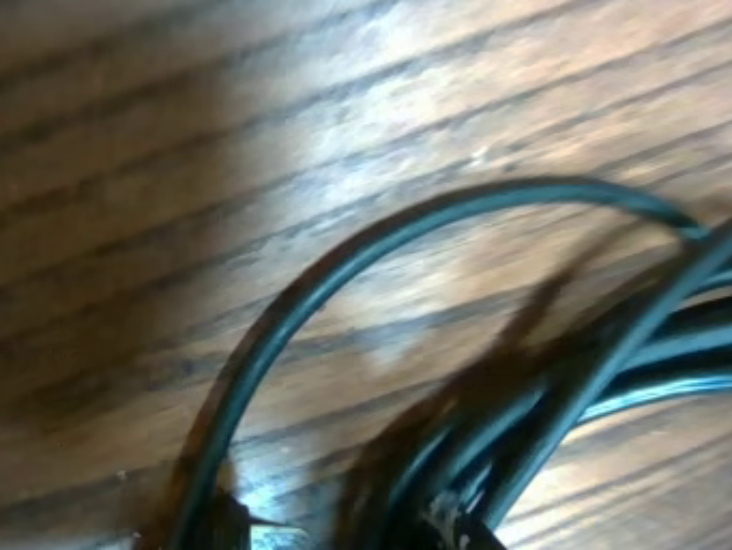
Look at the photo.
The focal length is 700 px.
The surface at (554, 119) lies at roughly 96 millimetres from the camera.
Measured from the camera, the farther of the surface at (65, 3) and the surface at (417, 385) is the surface at (417, 385).
The surface at (31, 258) has a depth from the camera of 79 millimetres.
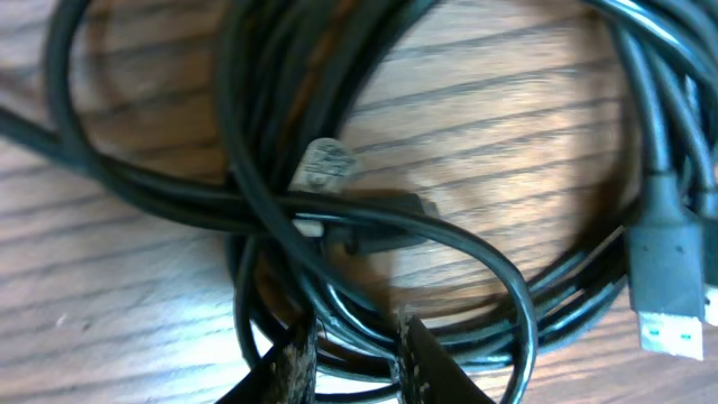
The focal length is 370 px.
The surface at (322, 48) lies at roughly 72 millimetres from the camera.
The surface at (347, 67) has a depth from the camera of 72 millimetres.
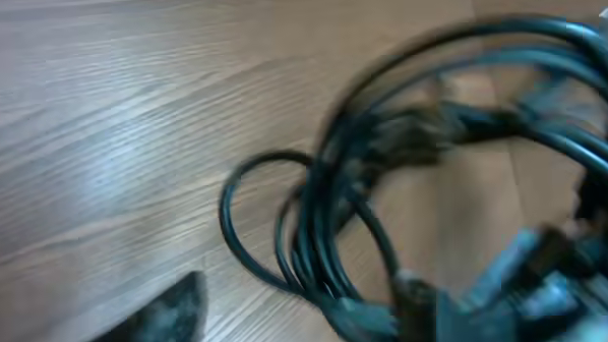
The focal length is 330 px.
The surface at (63, 220) lies at roughly 322 millimetres from the camera.
The surface at (241, 213) has a depth from the camera of 427 millimetres.
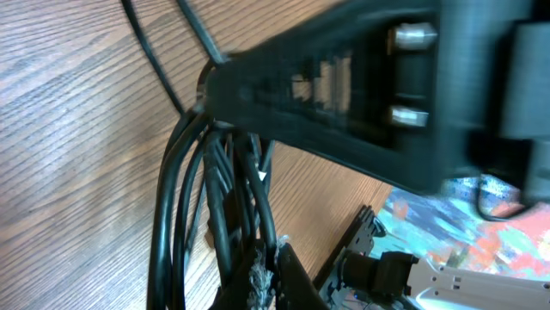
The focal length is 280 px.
The surface at (106, 120) lies at roughly 302 millimetres from the camera.
The surface at (327, 187) has a depth from the camera of 553 millimetres.
